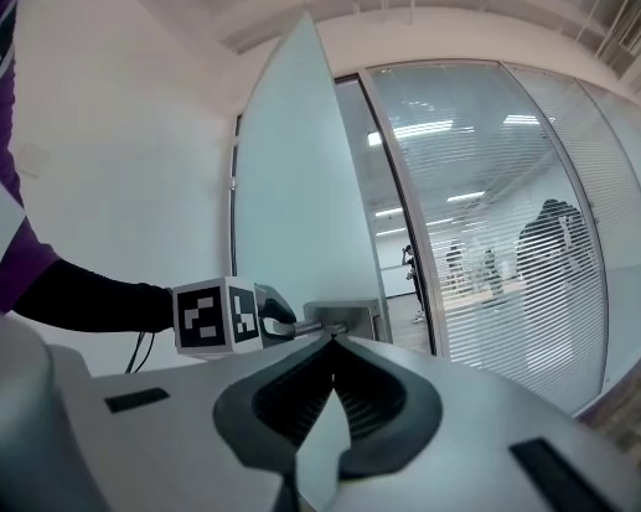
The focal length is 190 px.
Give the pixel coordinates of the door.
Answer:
[299,197]

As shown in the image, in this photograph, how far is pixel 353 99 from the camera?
864 millimetres

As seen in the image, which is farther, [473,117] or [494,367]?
[473,117]

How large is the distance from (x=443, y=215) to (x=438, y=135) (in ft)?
1.36

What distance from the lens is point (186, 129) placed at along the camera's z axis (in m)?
0.76

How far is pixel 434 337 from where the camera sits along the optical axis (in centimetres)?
61.8

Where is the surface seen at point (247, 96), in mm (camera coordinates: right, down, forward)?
(-636, -1311, 1211)

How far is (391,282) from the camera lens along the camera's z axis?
710 millimetres

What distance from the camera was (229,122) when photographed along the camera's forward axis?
1060 mm

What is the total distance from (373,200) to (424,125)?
48.6 cm

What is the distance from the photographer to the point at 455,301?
613 millimetres

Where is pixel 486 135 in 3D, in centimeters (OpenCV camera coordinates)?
(80.9, -58.4, 61.2)

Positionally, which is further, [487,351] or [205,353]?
[487,351]

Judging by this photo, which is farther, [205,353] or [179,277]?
[179,277]

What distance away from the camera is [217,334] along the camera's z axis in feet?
0.49

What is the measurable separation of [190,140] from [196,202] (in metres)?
0.35

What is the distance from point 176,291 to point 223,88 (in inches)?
64.76

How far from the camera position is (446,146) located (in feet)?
2.21
